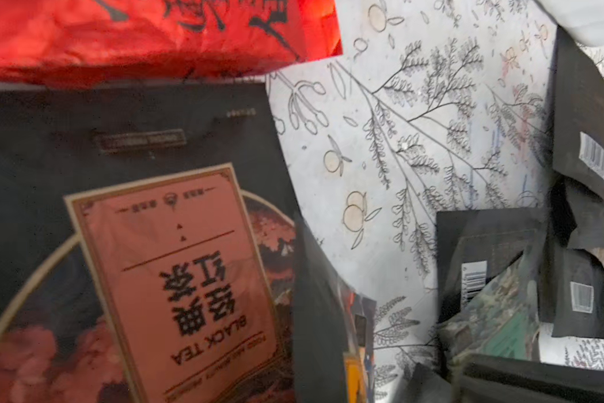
**Which way does the orange label at (x=171, y=248) travel if it's shoved outward, away from the photo's middle, right or left?**
left

**If you stood opposite the camera facing the lens, which side is the orange label at (x=171, y=248) on, right or left?**
right

